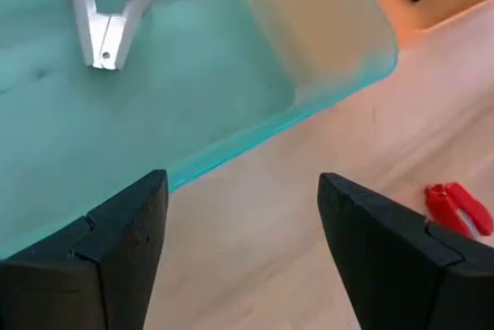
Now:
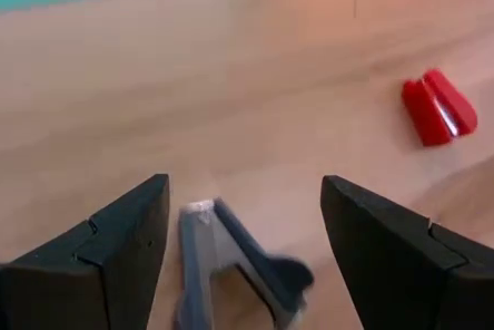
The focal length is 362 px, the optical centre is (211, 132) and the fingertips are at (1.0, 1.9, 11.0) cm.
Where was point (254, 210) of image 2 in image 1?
out of view
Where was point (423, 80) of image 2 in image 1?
[445, 191]
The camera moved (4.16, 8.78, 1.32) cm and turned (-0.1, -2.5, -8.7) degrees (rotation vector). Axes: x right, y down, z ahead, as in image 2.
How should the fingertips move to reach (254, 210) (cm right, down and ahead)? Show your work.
In image 1: out of view, so can't triangulate
Estimated depth ≈ 17.1 cm
Right of the camera = (x − centre x) × depth ÷ focal length = (254 − 211) × 17.1 ÷ 362 = 2.0 cm
Down from the camera = (y − centre y) × depth ÷ focal length = (210 − 132) × 17.1 ÷ 362 = 3.7 cm
From the fingertips = (right, down, depth) − fingertips = (2.0, 3.7, 17.1) − (1.0, 1.9, 11.0) = (1.0, 1.8, 6.1) cm
Would the fingertips close on that exact spot? no
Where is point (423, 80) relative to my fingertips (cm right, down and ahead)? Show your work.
In image 1: (445, 191)
Lens distortion: small
Corrected for the turn = (445, 191) rotated by (0.1, 2.5, 8.7) degrees = (456, 229)
Disparity in y = 229 − 80 = 149 px
Pixels from centre = 229 − 132 = 97 px
Depth = (focal length × move down − pixels from centre × move ahead) ÷ disparity = (362 × 8.78 − 97 × 1.32) ÷ 149 = (3178.36 − 128.04) ÷ 149 = 3050.32 ÷ 149 = 20.5 cm
Right of the camera = (x − centre x) × depth ÷ focal length = (423 − 211) × 20.5 ÷ 362 = 12.0 cm
Down from the camera = (y − centre y) × depth ÷ focal length = (80 − 132) × 20.5 ÷ 362 = -2.9 cm
From the fingertips = (right, down, depth) − fingertips = (12.0, -2.9, 20.5) − (1.0, 1.9, 11.0) = (11.0, -4.8, 9.5) cm
Would the fingertips close on that exact spot? no
